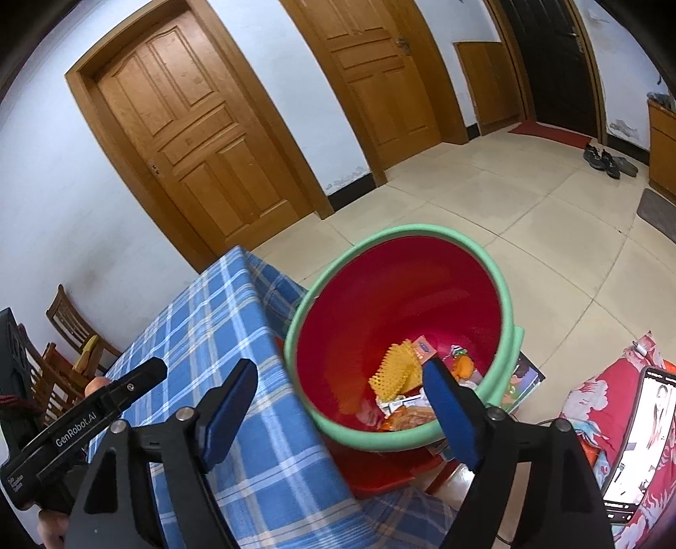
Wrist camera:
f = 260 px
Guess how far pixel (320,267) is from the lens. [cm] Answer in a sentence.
Relative to the camera, pixel (320,267) sits at a depth of 133.8 cm.

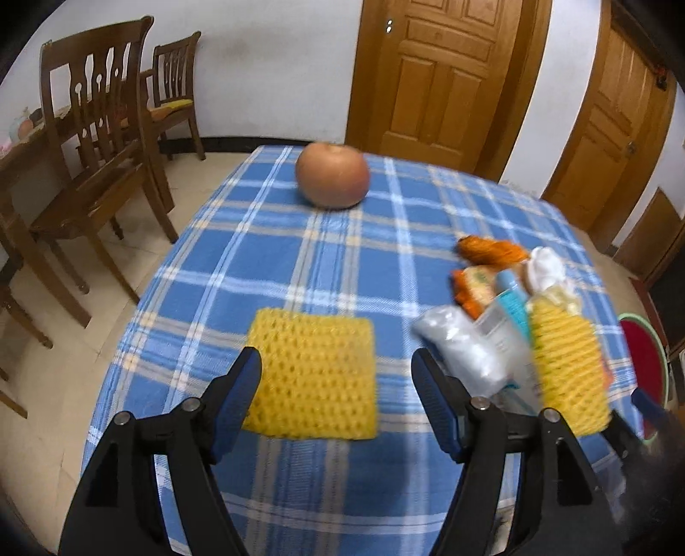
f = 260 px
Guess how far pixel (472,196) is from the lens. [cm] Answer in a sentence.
Relative to the camera, pixel (472,196) sits at a depth of 32.0 cm.

